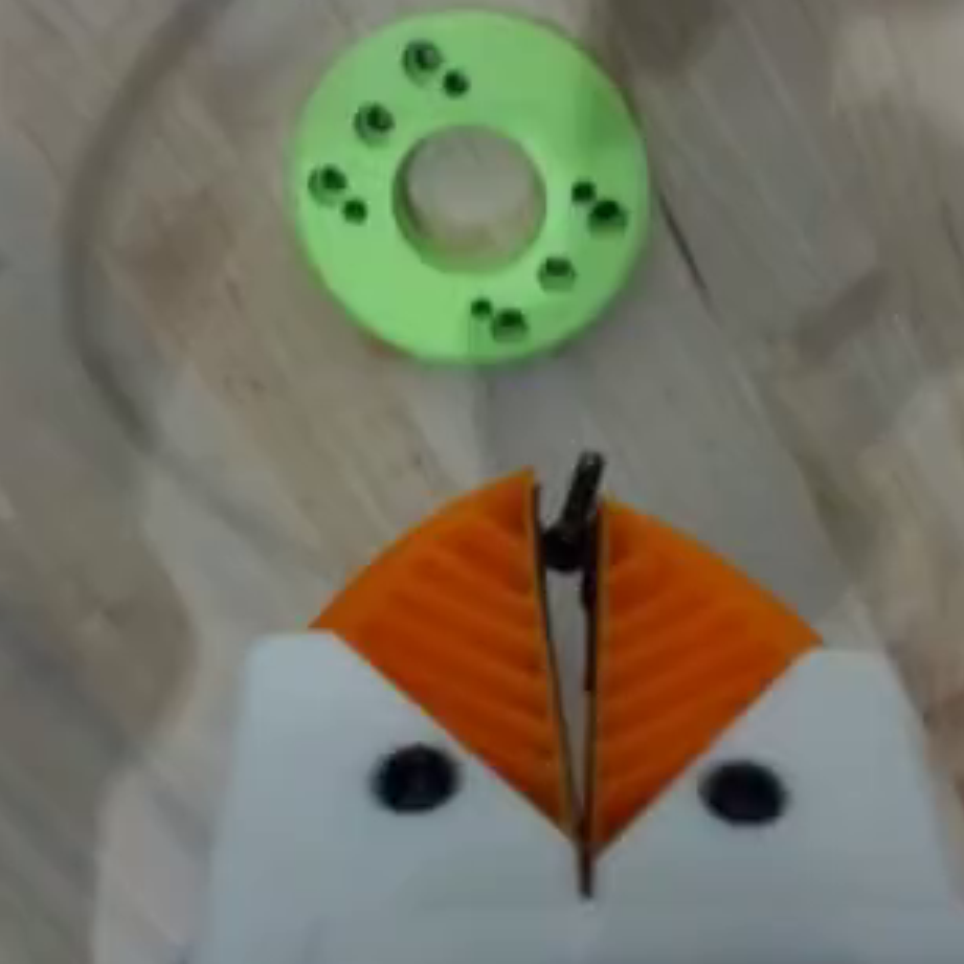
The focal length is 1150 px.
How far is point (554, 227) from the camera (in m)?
0.287
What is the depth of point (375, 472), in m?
0.340
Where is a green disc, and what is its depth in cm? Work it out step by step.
Pixel: (460, 67)
Opposite edges: (290, 188), (648, 188)
Apparent size = 648 - 290 = 358 px
True size ~ 8.8 cm
Depth = focal length * true size / apparent size = 1150 * 8.8 / 358 = 28.3 cm
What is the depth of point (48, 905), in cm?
42.0
